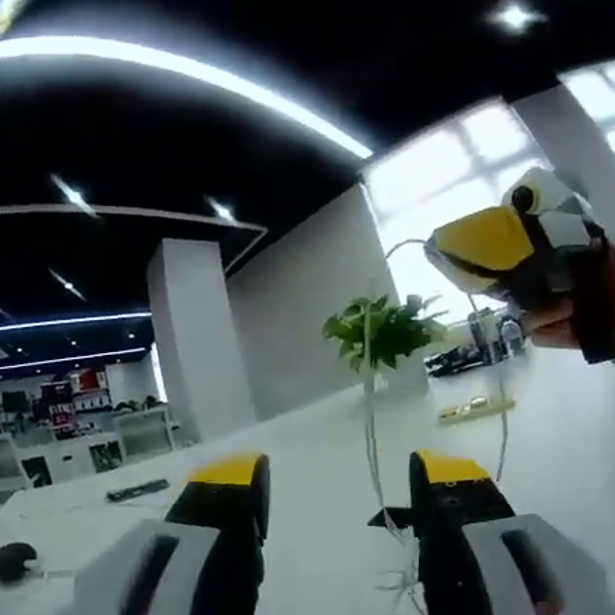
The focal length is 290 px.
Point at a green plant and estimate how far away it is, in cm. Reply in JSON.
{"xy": [400, 330], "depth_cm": 90.0}
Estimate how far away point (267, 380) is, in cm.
338.1
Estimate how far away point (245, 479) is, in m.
0.08
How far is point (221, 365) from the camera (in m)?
2.64
